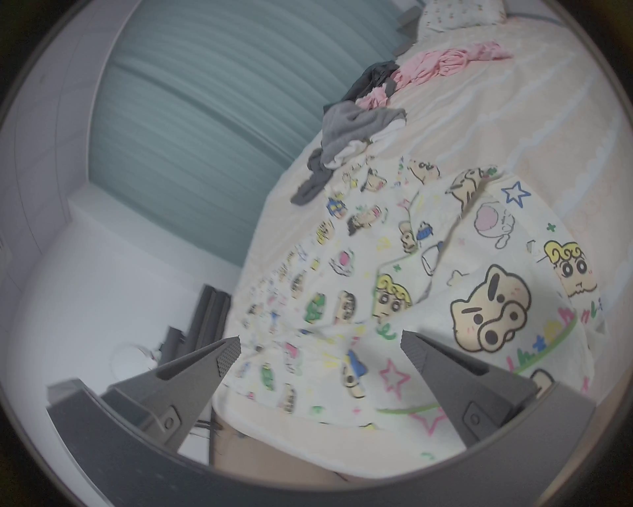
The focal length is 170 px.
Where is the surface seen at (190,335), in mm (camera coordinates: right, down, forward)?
(-1334, 868, 1445)

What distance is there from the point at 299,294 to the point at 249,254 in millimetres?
653

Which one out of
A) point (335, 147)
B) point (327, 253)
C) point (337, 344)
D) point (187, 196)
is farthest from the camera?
point (187, 196)

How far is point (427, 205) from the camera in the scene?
15.1cm

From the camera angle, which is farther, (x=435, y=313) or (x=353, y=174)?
(x=353, y=174)

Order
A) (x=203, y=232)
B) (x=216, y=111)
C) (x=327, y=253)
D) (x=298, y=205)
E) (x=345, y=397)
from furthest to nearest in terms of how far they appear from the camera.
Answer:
(x=203, y=232)
(x=216, y=111)
(x=298, y=205)
(x=327, y=253)
(x=345, y=397)

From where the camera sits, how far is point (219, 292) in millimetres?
1969

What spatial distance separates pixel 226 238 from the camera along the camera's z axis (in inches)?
79.97

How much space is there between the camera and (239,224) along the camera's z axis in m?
1.919

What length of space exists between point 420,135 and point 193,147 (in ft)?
6.114

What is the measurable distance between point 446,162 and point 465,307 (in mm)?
176

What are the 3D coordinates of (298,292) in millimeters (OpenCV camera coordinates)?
(-32, 69, 298)

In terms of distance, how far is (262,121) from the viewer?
1182mm

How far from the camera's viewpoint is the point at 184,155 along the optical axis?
4.148ft

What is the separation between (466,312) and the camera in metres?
0.085

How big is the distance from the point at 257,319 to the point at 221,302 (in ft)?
6.295

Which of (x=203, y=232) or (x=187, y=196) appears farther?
(x=203, y=232)

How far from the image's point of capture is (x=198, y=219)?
1.780m

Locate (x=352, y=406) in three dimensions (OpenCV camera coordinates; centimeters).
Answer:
(3.4, 14.4, 12.6)

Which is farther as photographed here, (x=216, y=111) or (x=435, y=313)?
(x=216, y=111)

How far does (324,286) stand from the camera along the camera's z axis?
25.1 centimetres

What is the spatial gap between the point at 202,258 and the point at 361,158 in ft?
7.891

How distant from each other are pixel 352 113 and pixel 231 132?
1398 millimetres
